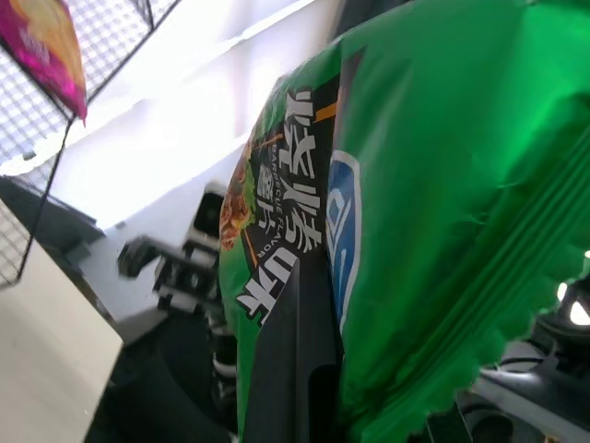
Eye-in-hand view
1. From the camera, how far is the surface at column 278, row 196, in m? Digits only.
0.124
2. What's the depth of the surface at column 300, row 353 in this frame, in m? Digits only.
0.063
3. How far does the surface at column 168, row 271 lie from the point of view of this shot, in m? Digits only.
0.257
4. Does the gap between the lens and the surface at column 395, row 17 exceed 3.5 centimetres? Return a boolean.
true
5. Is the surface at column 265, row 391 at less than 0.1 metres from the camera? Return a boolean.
true
